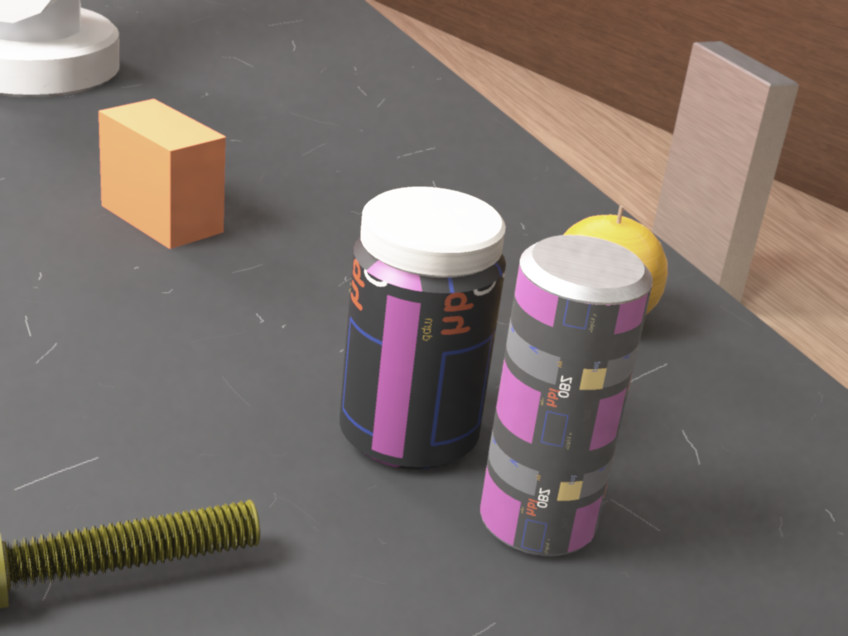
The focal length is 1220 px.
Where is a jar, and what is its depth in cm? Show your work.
Pixel: (421, 326)
Edge pixels: (399, 467), (439, 189)
Size in the image = √((439 - 399)² + (467 - 189)²) = 281 px
Actual size ≈ 13.0 cm
Depth = focal length · actual size / size in the image = 1220 · 13.0 / 281 = 56.4 cm
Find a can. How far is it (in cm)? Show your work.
Pixel: (562, 392)
Edge pixels: (523, 551), (594, 237)
Size in the image = √((594 - 523)² + (551 - 237)²) = 322 px
Actual size ≈ 13.9 cm
Depth = focal length · actual size / size in the image = 1220 · 13.9 / 322 = 52.7 cm
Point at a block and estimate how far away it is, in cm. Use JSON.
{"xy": [162, 172], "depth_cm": 71.8}
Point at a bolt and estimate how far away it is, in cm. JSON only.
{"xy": [128, 544], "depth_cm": 48.0}
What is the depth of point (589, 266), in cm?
47.8
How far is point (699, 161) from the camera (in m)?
2.682
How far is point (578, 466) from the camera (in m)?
0.501
